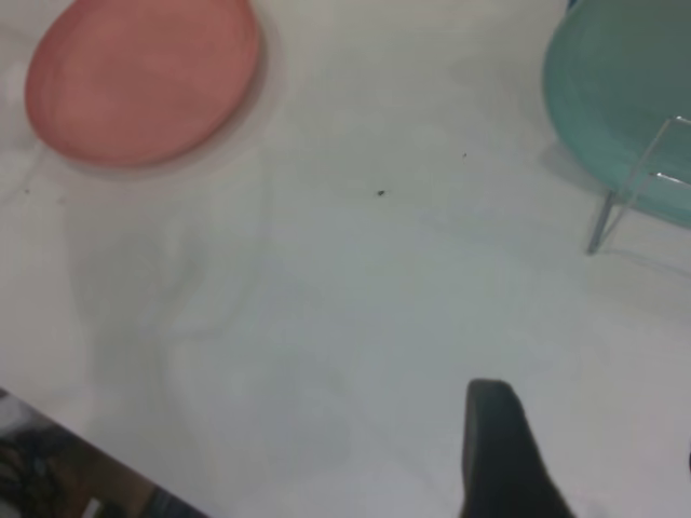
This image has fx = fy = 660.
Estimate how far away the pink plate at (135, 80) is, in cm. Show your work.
True size ≈ 19.2 cm
Edges: (27, 83), (248, 83)
Size in the image = 248 - 27 = 221 px
Distance from the camera = focal length · true size / size in the image = 660 · 19.2 / 221 = 57.3 cm
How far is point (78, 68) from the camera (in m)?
0.571
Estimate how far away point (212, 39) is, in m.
0.558
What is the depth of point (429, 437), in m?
0.399
